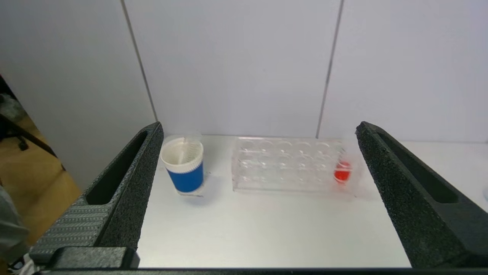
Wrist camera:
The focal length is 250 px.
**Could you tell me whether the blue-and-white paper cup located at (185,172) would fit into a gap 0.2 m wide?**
yep

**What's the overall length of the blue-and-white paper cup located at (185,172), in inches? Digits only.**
4.3

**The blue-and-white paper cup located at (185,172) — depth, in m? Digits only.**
0.450

